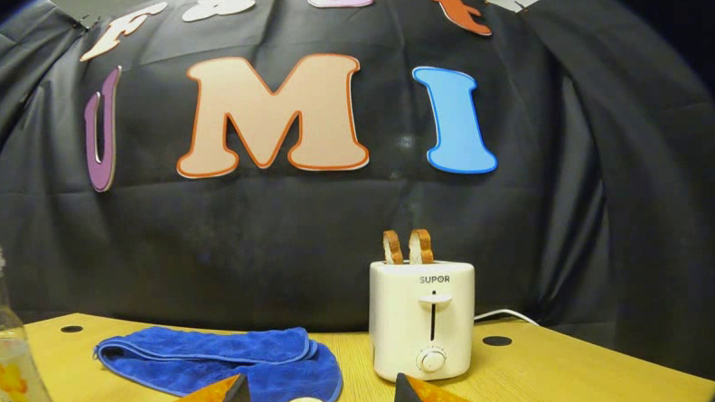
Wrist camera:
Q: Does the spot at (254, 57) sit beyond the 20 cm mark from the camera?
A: yes
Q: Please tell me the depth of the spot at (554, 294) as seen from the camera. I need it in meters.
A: approximately 0.565 m
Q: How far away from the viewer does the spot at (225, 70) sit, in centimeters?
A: approximately 55.5 cm
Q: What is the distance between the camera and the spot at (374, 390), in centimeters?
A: approximately 28.5 cm
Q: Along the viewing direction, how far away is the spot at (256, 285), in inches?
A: approximately 21.0 in
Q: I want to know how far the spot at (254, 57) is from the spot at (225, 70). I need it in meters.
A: approximately 0.085 m
